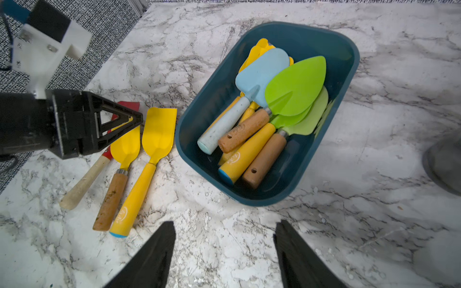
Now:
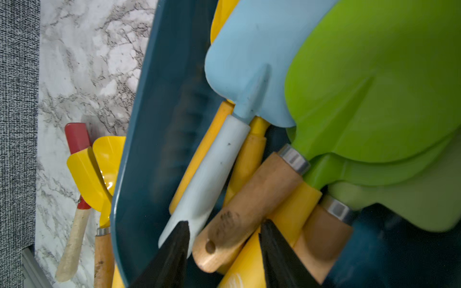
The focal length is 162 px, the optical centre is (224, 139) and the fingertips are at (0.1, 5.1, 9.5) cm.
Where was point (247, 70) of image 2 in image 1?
[251, 85]
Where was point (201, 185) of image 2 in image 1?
[227, 118]
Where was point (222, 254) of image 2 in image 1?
[234, 139]
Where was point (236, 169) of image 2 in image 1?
[243, 116]
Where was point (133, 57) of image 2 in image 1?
[186, 77]
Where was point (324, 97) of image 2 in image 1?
[278, 96]
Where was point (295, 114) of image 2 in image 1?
[268, 100]
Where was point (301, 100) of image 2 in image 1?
[271, 96]
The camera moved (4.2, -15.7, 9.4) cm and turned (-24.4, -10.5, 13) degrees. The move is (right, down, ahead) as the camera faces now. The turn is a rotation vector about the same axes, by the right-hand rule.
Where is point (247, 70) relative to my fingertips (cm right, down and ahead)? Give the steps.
Same point in image 1: (251, 85)
Lens distortion: small
Corrected for the turn = (251, 85) rotated by (24.4, 10.5, -13) degrees = (269, -28)
Parallax in y = -28 − 70 = -98 px
Pixels from centre = -28 − 139 = -167 px
Depth = (focal length × move down − pixels from centre × move ahead) / parallax = (162 × (-15.7) − (-167) × 9.4) / (-98) = (-2543.4 − (-1569.8)) / (-98) = -973.6 / (-98) = 9.9 cm
Right of the camera ≈ 1.4 cm
Down from the camera ≈ -4.0 cm
Offset = (right, down, depth) − fingertips = (1.4, -4.0, 9.9) − (0.1, 5.1, 9.5) = (1.3, -9.1, 0.4) cm
Between the fingers? no
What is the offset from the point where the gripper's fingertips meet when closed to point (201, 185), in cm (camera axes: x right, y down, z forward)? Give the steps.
Same point in image 1: (227, 118)
Lens distortion: small
Corrected for the turn = (227, 118) rotated by (24.4, 10.5, -13) degrees = (246, 34)
Parallax in y = 34 − 185 = -151 px
Pixels from centre = 34 − 139 = -105 px
Depth = (focal length × move down − pixels from centre × move ahead) / parallax = (162 × (-15.7) − (-105) × 9.4) / (-151) = (-2543.4 − (-987)) / (-151) = -1556.4 / (-151) = 10.3 cm
Right of the camera ≈ -1.5 cm
Down from the camera ≈ 2.7 cm
Offset = (right, down, depth) − fingertips = (-1.5, 2.7, 10.3) − (0.1, 5.1, 9.5) = (-1.6, -2.4, 0.8) cm
Between the fingers? no
